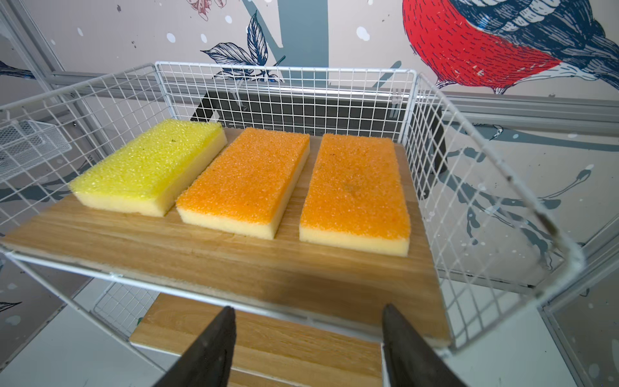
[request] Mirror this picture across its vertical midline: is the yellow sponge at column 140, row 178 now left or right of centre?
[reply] right
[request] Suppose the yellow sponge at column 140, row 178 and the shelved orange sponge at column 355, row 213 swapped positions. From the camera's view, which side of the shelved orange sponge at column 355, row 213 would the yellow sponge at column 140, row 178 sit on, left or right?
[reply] right
